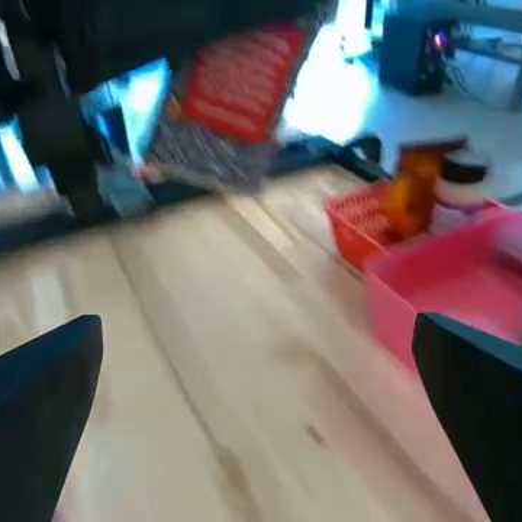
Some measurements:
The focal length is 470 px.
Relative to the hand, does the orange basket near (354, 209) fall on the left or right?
Confirmed: right.
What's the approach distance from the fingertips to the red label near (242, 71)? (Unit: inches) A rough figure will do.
It's 2 in.
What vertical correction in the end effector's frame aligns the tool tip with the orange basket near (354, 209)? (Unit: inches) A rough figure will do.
Go 3 in down.
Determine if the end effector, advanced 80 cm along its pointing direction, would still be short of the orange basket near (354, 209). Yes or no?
No.
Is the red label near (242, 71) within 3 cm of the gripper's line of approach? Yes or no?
No.
